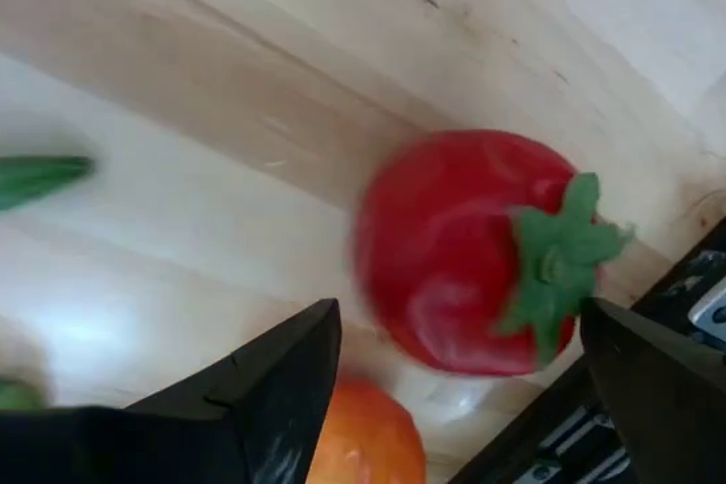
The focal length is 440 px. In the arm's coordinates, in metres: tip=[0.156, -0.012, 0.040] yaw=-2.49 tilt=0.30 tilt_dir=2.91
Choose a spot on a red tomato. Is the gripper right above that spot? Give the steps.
Red tomato: pixel (476, 256)
Spot straight below the gripper: (463, 318)
Error right in the image ≈ 0.002 m
Error up in the image ≈ 0.019 m
Image right, in the arm's axes = (cos(yaw), sin(yaw)) = (cos(-2.49), sin(-2.49)) = (-0.795, -0.606)
Image up, in the arm's axes = (-sin(yaw), cos(yaw)) = (0.606, -0.795)
Move = error right * image right + error up * image up = 0.002 * (-0.795, -0.606) + 0.019 * (0.606, -0.795) = (0.010, -0.016) m
Target = tip + move = (0.156, -0.012) + (0.010, -0.016) = (0.166, -0.028) m
Distance to move = sqrt(0.010^2 + (-0.016)^2) = 0.019 m
Lined up (within 0.02 m)? 0.019 < 0.02, so yes
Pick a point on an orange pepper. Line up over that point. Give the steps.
Orange pepper: pixel (362, 437)
Spot straight below the gripper: (463, 318)
Error right in the image ≈ -0.028 m
Error up in the image ≈ -0.067 m
Image right, in the arm's axes = (cos(yaw), sin(yaw)) = (cos(-2.49), sin(-2.49)) = (-0.795, -0.606)
Image up, in the arm's axes = (-sin(yaw), cos(yaw)) = (0.606, -0.795)
Move = error right * image right + error up * image up = -0.028 * (-0.795, -0.606) + (-0.067) * (0.606, -0.795) = (-0.018, 0.070) m
Target = tip + move = (0.156, -0.012) + (-0.018, 0.070) = (0.138, 0.058) m
Distance to move = sqrt((-0.018)^2 + 0.070^2) = 0.072 m
Lined up before moving (within 0.02 m)? 0.072 >= 0.02, so no
